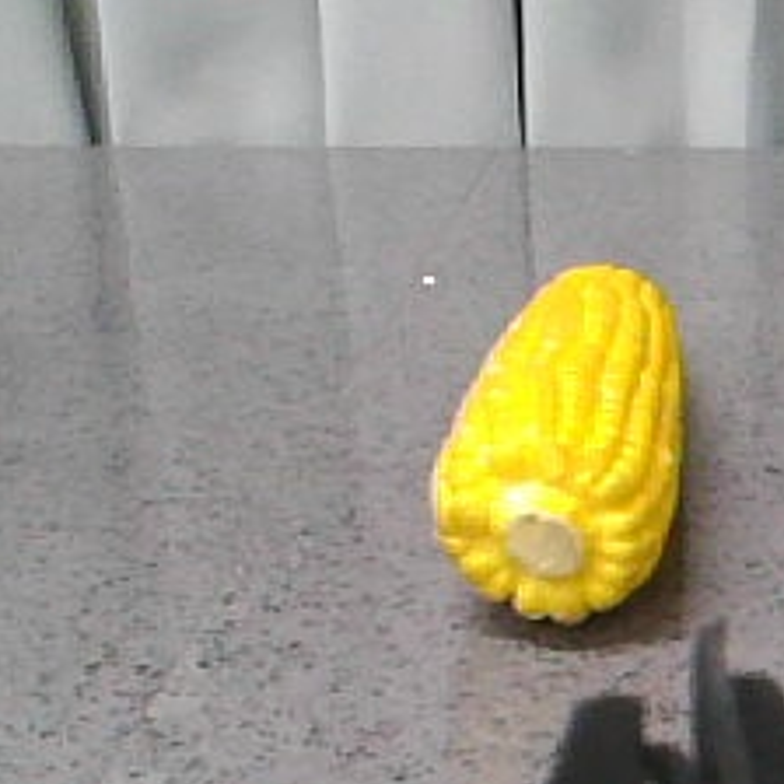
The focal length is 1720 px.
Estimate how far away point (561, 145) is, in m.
0.779
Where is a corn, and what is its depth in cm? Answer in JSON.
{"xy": [558, 467], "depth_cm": 34.7}
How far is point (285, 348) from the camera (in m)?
0.533
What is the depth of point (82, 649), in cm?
36.0
